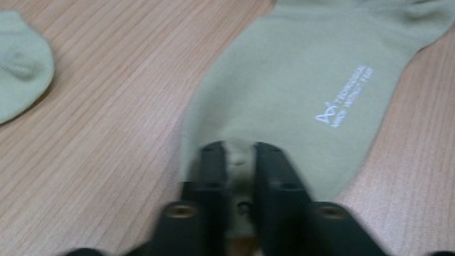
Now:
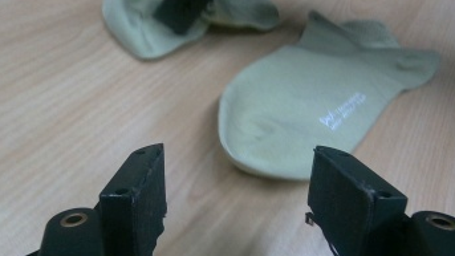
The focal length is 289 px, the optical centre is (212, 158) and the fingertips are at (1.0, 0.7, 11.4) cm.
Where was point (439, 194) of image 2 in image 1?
out of view
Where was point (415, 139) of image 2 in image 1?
[433, 128]
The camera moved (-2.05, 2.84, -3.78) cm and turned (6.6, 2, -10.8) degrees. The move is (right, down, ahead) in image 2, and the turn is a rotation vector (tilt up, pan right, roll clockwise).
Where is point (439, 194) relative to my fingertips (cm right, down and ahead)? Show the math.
Same point in image 1: out of view, so can't triangulate
Depth by eye ≈ 15.2 cm
Right of the camera ≈ 12.1 cm
Down from the camera ≈ 1.9 cm
Offset = (right, down, depth) - fingertips = (12.1, 1.9, 15.2) - (1.0, 0.7, 11.4) = (11.1, 1.2, 3.8) cm
Between the fingers? no
